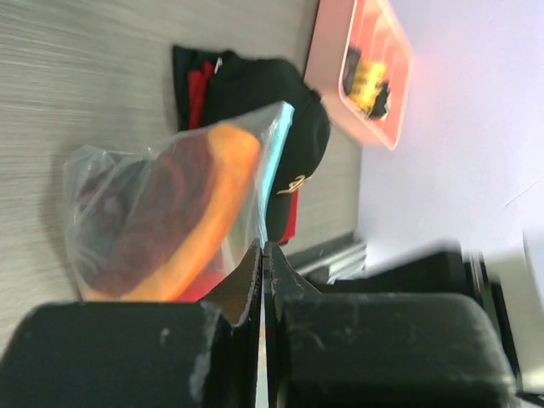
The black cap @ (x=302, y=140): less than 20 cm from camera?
No

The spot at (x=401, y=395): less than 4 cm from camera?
Yes

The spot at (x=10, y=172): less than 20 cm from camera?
No

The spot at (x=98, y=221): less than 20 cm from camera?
No

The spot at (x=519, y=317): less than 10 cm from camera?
No

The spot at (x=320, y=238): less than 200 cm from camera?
Yes

